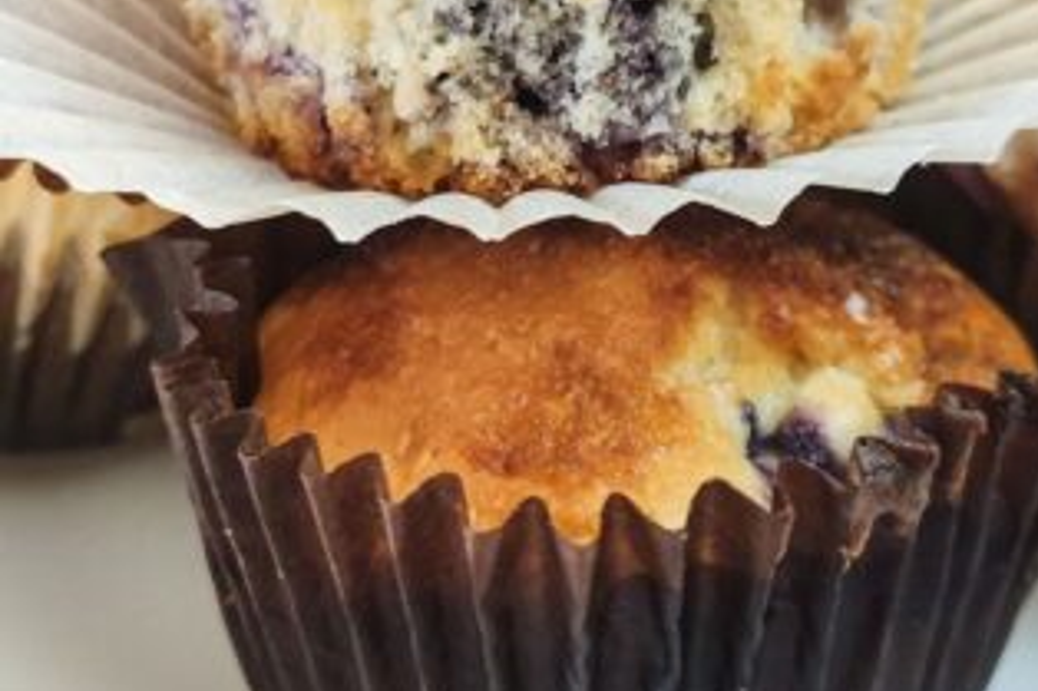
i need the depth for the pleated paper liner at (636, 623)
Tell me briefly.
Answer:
Maybe 26.1 cm.
